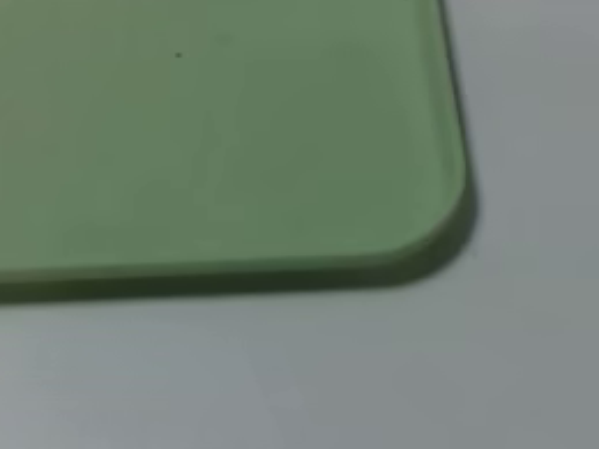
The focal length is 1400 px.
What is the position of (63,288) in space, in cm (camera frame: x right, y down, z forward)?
(-6.5, 1.8, 38.7)

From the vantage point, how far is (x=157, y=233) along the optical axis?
396mm

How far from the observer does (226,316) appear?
385mm

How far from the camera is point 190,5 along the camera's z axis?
442mm

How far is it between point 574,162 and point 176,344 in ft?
0.428

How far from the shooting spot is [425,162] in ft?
1.346

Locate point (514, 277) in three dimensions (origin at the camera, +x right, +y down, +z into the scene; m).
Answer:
(0.061, 0.015, 0.393)

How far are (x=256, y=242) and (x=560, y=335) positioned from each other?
0.289 feet

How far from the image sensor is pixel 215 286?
390mm

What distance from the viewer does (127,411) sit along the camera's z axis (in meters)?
0.369

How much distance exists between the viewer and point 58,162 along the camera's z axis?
0.408 metres

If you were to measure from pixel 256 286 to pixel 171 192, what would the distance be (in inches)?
1.53

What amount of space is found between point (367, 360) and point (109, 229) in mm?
83

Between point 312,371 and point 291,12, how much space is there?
0.125 m

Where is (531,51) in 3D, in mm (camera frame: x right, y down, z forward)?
(72, -54, 438)

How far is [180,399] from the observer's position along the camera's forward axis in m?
0.371

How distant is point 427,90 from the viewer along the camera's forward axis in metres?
0.425

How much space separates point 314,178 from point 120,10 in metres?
0.087
